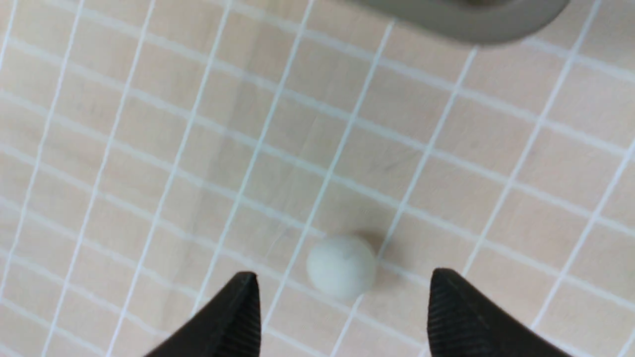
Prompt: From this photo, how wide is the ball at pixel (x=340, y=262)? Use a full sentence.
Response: The ball at pixel (x=340, y=262) measures 4.0 cm across.

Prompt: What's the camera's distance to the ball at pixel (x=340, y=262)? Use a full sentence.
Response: The distance between the lens and the ball at pixel (x=340, y=262) is 24.9 cm.

